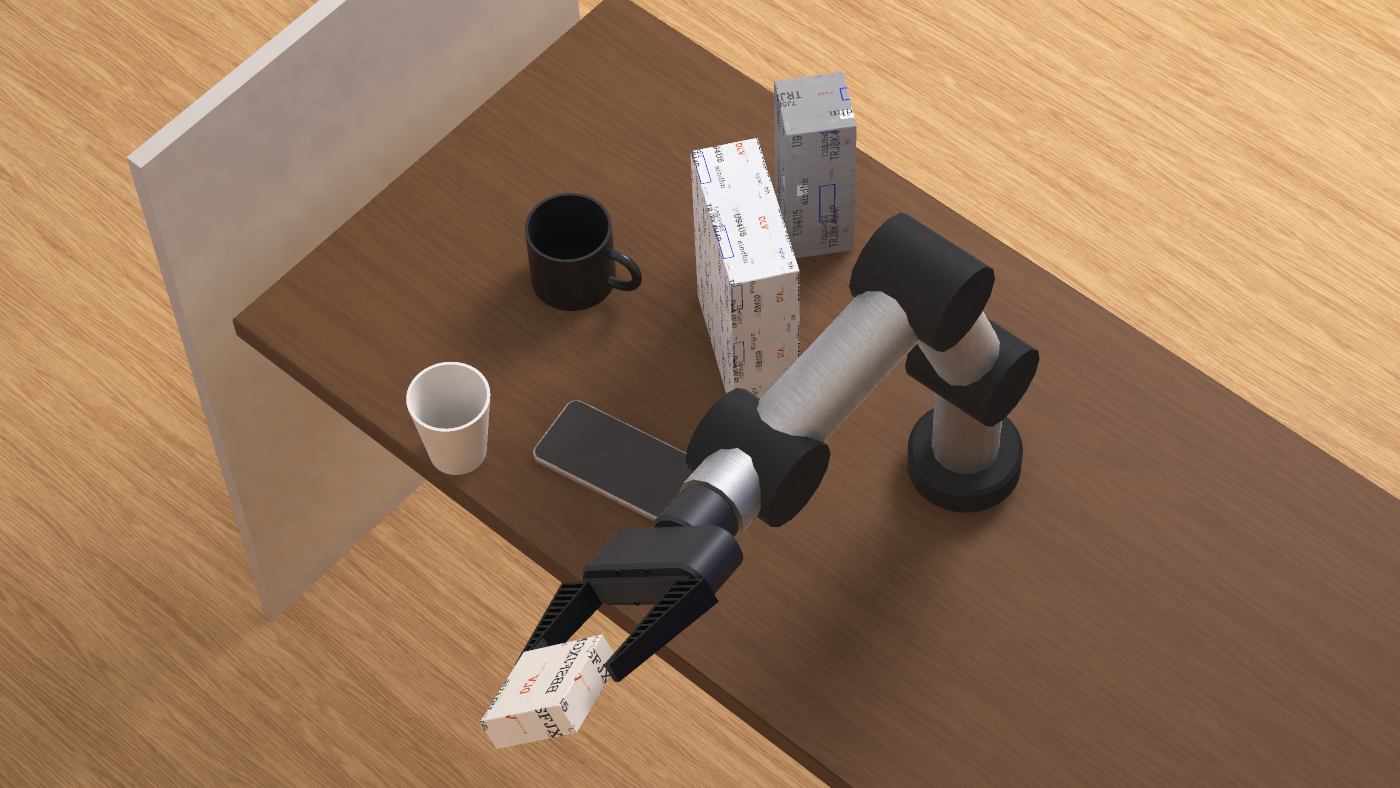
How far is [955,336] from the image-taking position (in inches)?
95.39

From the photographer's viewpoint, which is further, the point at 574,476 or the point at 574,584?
the point at 574,476

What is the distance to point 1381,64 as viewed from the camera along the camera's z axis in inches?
152.48

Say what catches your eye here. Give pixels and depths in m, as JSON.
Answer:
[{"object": "phone", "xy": [613, 459], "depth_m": 2.776}, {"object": "cup", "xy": [451, 415], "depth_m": 2.793}]

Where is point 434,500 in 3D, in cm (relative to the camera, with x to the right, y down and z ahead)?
(-31.7, 12.7, 353.8)

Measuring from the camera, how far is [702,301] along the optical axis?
2.859m

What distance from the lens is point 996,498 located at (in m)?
2.730

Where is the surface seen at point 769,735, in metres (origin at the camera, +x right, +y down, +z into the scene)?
(0.062, 0.304, 2.637)

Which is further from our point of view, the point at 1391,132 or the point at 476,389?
the point at 1391,132

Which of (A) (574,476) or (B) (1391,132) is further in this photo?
(B) (1391,132)

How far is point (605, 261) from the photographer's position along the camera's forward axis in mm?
2848

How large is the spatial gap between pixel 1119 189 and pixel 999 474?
3.708ft

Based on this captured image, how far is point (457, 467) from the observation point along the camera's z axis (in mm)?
2767

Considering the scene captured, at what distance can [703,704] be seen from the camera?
132.81 inches

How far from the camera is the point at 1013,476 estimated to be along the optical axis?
8.942 feet

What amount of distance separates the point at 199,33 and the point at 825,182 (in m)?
1.420

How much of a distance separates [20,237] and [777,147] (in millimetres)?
1327

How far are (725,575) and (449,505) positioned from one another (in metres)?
1.269
